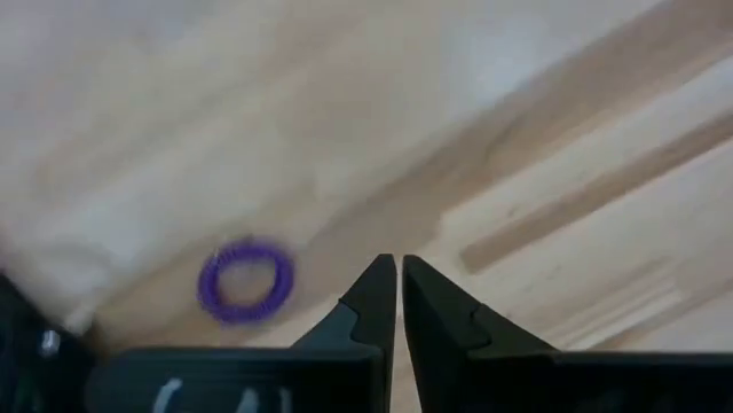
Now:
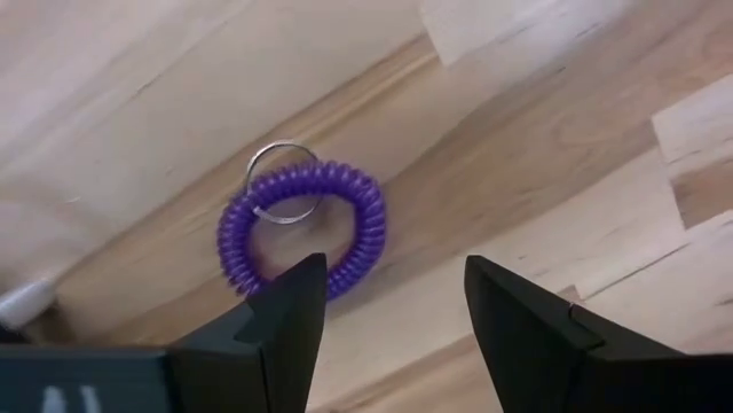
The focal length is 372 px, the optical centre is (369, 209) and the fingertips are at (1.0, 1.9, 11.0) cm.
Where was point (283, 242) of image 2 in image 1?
[235, 288]
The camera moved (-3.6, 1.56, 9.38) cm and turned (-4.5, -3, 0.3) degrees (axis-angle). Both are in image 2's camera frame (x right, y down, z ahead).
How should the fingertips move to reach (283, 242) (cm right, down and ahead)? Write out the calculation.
Match in image 1: (235, 288)
Lens distortion: small
Corrected for the turn = (235, 288) rotated by (4.5, 3, -0.3) degrees = (259, 257)
Shift in x = 259 - 283 = -24 px
Pixels from centre = 259 - 369 = -110 px
Depth = (focal length · move right - pixels from centre · move ahead) / shift = (372 · (-3.6) - (-110) · 9.38) / (-24) = (-1339.2 - (-1031.8)) / (-24) = -307.4 / (-24) = 12.8 cm
Right of the camera = (x - centre x) · depth / focal length = (283 - 369) · 12.8 / 372 = -3.0 cm
Down from the camera = (y - centre y) · depth / focal length = (242 - 209) · 12.8 / 372 = 1.1 cm
Offset = (right, down, depth) - fingertips = (-3.0, 1.1, 12.8) - (1.0, 1.9, 11.0) = (-4.0, -0.8, 1.8) cm
Between the fingers? no
